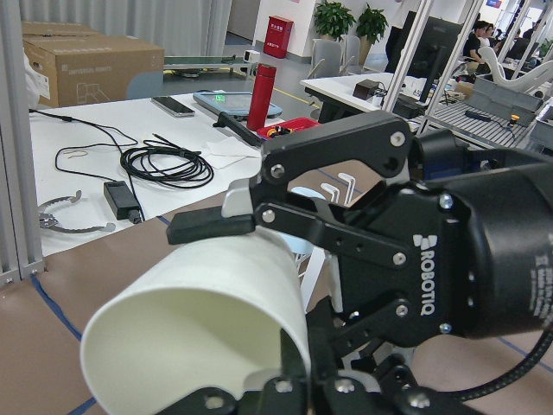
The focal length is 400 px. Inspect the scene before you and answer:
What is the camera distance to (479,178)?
16.8cm

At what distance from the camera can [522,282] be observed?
0.494ft

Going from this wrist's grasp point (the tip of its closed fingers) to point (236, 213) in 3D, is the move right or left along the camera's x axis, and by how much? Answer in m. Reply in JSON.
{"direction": "left", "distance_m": 0.030}

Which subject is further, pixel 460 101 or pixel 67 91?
pixel 67 91

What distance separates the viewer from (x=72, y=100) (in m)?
2.672

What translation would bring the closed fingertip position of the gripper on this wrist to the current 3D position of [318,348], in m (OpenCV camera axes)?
(0.001, -0.009, -0.020)

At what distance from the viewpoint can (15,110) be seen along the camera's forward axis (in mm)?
425

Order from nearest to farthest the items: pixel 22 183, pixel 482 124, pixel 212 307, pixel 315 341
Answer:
pixel 315 341 → pixel 212 307 → pixel 22 183 → pixel 482 124

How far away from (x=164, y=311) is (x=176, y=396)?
0.038 metres

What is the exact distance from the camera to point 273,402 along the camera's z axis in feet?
0.350

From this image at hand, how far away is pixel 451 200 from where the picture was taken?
16.4cm

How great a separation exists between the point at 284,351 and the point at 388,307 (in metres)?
0.056

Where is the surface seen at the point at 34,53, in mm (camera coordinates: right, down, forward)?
(-1549, -992, 2537)

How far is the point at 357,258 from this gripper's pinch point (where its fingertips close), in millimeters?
42

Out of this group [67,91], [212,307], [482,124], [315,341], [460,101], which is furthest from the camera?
[67,91]

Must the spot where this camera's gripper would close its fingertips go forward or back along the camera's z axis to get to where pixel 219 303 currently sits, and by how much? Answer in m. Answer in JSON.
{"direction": "forward", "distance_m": 0.045}

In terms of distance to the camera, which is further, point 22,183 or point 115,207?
point 115,207

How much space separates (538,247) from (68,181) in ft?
3.060

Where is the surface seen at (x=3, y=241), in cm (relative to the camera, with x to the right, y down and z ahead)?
(-33.4, 3.9, 48.4)

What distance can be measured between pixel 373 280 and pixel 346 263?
0.60 inches

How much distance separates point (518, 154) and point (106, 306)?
7.46 inches

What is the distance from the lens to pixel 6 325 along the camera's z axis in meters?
0.475

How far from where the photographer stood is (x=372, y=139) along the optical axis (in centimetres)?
15.5

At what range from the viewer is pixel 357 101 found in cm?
205.7

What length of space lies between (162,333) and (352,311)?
0.293 ft

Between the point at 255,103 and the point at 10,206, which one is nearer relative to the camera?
the point at 10,206

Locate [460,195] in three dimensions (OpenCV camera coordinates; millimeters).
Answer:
(73, -5, 162)
